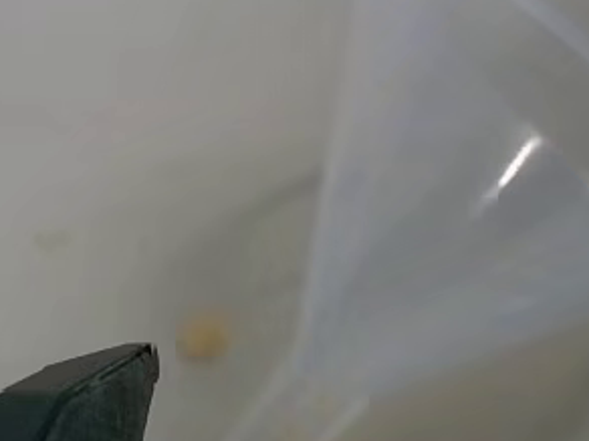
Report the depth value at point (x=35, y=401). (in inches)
Around 2.9 in.
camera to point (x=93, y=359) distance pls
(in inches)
Around 3.7 in.
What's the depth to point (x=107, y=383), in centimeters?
Around 8.4 cm.
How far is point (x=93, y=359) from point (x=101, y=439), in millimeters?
Around 14 mm.
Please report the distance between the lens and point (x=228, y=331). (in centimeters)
Around 11.8 cm.
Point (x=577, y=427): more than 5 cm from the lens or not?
Yes.
